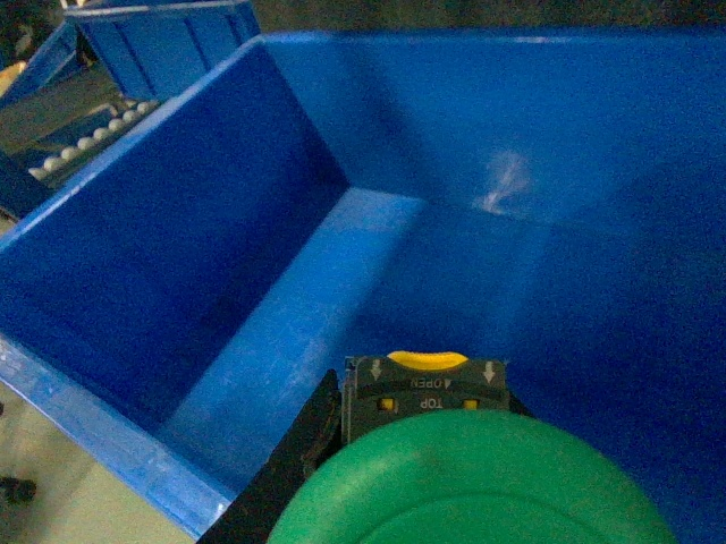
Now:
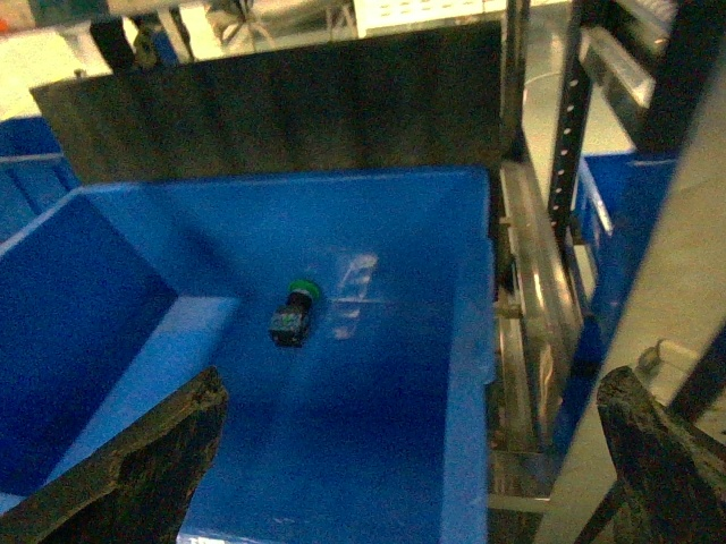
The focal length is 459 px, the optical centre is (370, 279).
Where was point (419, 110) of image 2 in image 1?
out of view
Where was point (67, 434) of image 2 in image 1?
[227, 324]
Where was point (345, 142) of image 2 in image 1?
out of view
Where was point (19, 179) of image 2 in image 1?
[194, 29]
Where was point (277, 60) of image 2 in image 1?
out of view
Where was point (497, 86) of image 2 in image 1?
out of view
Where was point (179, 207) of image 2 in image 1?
[376, 70]
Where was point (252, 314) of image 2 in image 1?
[439, 222]
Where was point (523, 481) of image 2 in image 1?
out of view
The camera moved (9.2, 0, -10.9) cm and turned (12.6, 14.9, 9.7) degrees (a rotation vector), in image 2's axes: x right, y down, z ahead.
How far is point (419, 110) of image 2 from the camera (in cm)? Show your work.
Match in image 1: out of view, so can't triangulate
Depth: about 39.8 cm
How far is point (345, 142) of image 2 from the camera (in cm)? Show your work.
Match in image 1: out of view, so can't triangulate
Depth: about 43.2 cm
